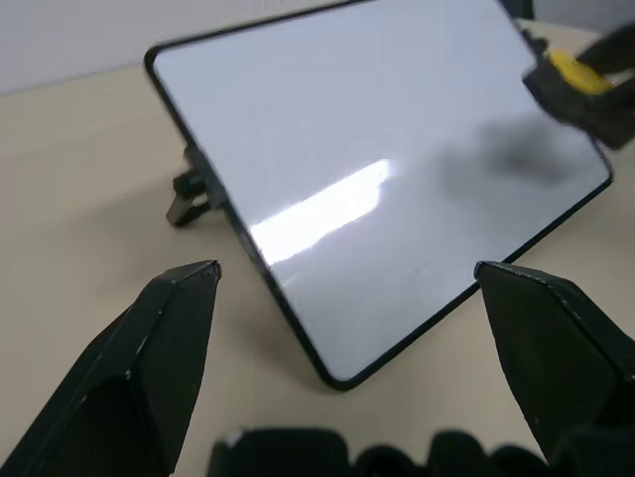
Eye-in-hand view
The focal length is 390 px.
Looking at the whiteboard seen at x=327, y=129 and the surface at x=580, y=371, the camera sits closer to the surface at x=580, y=371.
The picture puts the surface at x=363, y=396 at a depth of 20.1 centimetres.
Looking at the surface at x=493, y=141 and the surface at x=369, y=313, the one further back is the surface at x=493, y=141.
The depth of the surface at x=400, y=86 exceeds that of the surface at x=570, y=294 by 17.5 centimetres.
The z-distance from the camera to the surface at x=320, y=302 is 19.4 centimetres.
